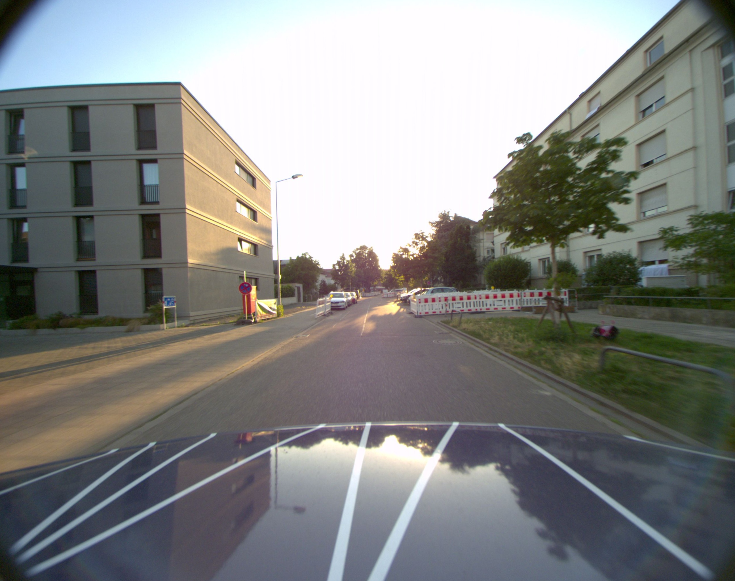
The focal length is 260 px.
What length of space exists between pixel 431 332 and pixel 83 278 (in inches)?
719

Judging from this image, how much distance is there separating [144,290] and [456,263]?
32671 mm

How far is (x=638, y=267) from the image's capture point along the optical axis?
15400 mm

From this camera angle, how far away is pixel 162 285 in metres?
13.7

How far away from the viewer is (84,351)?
8343 millimetres

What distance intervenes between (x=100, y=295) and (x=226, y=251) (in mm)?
6659

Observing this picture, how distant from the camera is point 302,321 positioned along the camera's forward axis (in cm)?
1411

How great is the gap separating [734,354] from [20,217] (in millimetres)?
27249

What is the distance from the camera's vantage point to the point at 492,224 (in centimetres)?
623

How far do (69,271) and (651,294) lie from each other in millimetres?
26302

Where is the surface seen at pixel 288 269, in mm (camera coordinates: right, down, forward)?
(-14406, -4279, 46098)

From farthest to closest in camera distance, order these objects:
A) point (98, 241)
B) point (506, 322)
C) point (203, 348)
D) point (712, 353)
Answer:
1. point (98, 241)
2. point (506, 322)
3. point (203, 348)
4. point (712, 353)

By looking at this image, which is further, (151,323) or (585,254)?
(585,254)

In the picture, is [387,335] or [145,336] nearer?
[387,335]

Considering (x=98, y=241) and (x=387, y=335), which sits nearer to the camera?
(x=387, y=335)

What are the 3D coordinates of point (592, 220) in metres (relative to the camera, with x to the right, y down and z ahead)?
(4.58, -1.49, 5.29)

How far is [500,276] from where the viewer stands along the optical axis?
80.2ft

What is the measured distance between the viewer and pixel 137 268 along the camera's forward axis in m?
13.6

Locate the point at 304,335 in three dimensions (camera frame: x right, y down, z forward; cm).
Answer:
(-255, 165, 1015)

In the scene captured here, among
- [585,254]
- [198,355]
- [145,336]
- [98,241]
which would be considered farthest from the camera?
[585,254]

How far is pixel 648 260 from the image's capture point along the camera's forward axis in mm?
15739

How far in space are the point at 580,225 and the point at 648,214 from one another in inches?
657

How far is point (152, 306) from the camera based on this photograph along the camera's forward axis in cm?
1385
